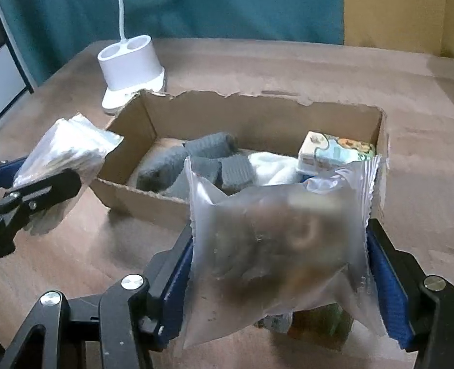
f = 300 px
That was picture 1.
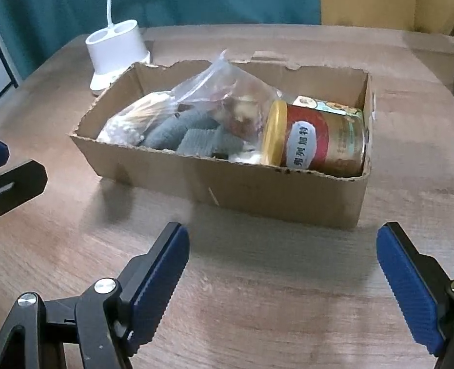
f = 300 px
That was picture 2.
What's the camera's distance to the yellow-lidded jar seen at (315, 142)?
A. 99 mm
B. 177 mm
B
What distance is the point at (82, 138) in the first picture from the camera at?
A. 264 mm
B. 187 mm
B
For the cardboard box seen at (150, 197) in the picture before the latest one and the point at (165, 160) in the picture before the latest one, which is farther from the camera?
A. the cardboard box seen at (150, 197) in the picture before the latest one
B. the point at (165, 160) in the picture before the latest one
B
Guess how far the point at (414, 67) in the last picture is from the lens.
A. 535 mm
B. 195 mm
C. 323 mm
C
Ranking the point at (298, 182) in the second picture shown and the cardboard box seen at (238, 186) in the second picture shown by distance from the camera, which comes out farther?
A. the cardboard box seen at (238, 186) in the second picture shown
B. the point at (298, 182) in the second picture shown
A
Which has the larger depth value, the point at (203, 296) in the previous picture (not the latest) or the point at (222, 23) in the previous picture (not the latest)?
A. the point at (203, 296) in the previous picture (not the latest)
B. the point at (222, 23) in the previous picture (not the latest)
B
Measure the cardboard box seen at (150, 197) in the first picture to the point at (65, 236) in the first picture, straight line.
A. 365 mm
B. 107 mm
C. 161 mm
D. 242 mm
C
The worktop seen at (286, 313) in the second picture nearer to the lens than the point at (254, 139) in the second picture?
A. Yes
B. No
A
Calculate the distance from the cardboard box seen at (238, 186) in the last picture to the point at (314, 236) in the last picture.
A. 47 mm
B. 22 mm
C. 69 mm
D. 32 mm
C
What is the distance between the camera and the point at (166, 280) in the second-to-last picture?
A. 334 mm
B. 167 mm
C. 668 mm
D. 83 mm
D
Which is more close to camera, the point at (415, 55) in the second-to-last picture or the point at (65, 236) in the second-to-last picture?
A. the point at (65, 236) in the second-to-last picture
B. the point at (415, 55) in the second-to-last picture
A
